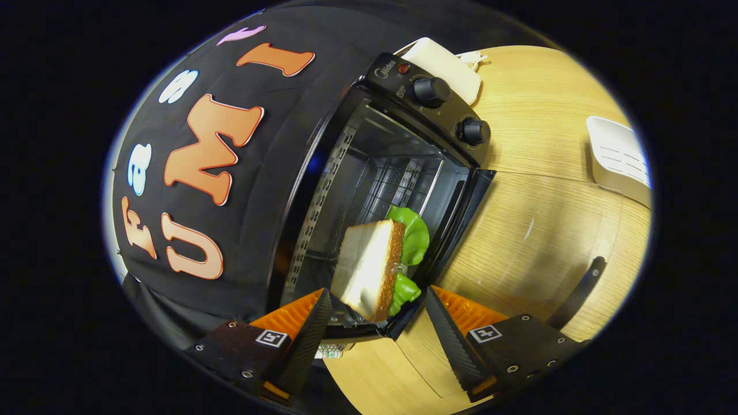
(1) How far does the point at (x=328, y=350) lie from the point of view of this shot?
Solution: I'd estimate 274 mm.
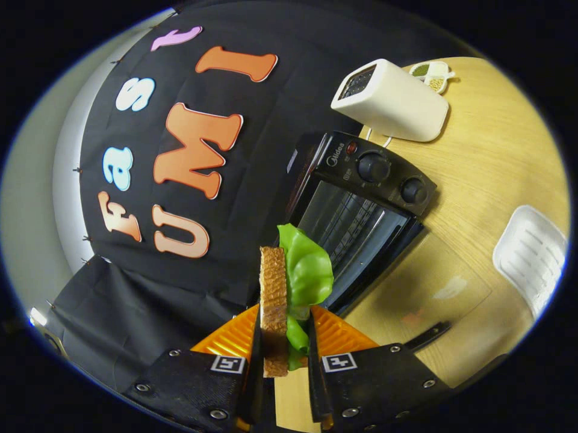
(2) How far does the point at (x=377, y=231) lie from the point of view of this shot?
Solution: I'd estimate 287 mm.
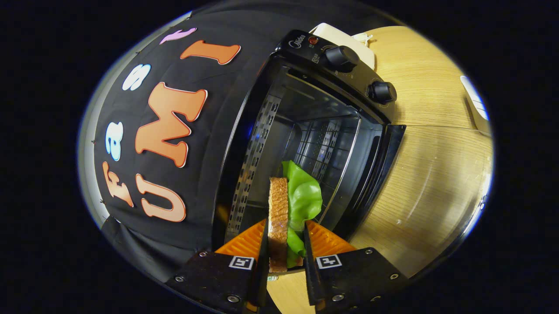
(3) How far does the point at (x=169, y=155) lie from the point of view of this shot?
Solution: I'd estimate 437 mm.
